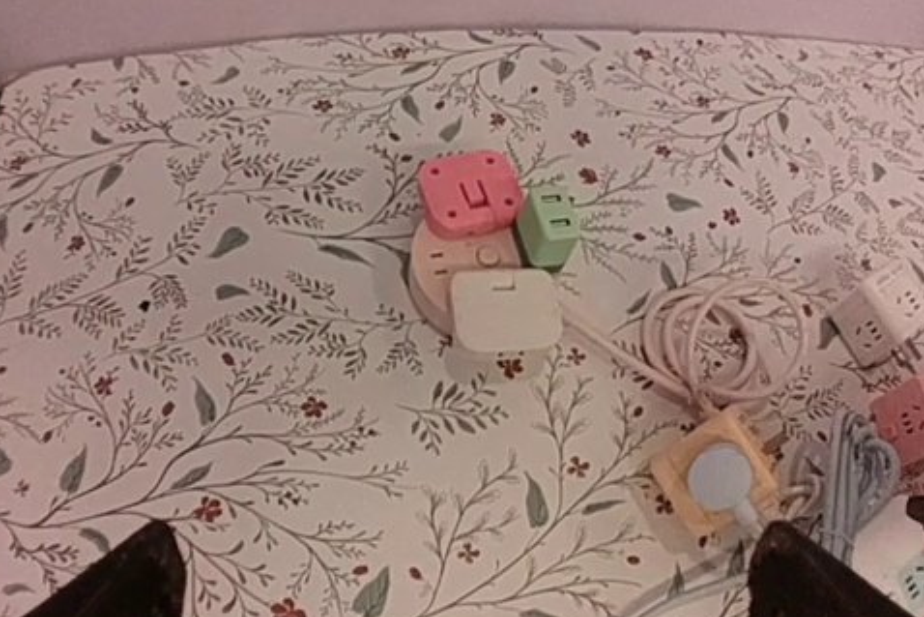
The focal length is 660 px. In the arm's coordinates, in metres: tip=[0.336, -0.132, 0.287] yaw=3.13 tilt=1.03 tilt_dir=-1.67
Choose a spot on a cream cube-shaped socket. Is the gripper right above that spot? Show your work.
Cream cube-shaped socket: at (503, 310)
Spot straight below the gripper: (389, 607)
Gap right in the image: about 0.058 m
Gap up in the image: about 0.172 m
Image right, in the arm's axes = (cos(yaw), sin(yaw)) = (cos(3.13), sin(3.13)) = (-1.000, 0.012)
Image up, in the arm's axes = (-sin(yaw), cos(yaw)) = (-0.012, -1.000)
Move = gap right * image right + gap up * image up = 0.058 * (-1.000, 0.012) + 0.172 * (-0.012, -1.000) = (-0.060, -0.171) m
New position = tip + move = (0.336, -0.132) + (-0.060, -0.171) = (0.276, -0.303) m
Distance to move = sqrt((-0.060)^2 + (-0.171)^2) = 0.181 m
Lined up (within 0.02 m)? 0.181 >= 0.02, so no
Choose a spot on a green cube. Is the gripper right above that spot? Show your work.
Green cube: at (546, 227)
Spot straight below the gripper: (389, 607)
Gap right in the image: about 0.080 m
Gap up in the image: about 0.215 m
Image right, in the arm's axes = (cos(yaw), sin(yaw)) = (cos(3.13), sin(3.13)) = (-1.000, 0.012)
Image up, in the arm's axes = (-sin(yaw), cos(yaw)) = (-0.012, -1.000)
Move = gap right * image right + gap up * image up = 0.080 * (-1.000, 0.012) + 0.215 * (-0.012, -1.000) = (-0.083, -0.214) m
New position = tip + move = (0.336, -0.132) + (-0.083, -0.214) = (0.253, -0.346) m
Distance to move = sqrt((-0.083)^2 + (-0.214)^2) = 0.230 m
Lined up (within 0.02 m)? 0.230 >= 0.02, so no
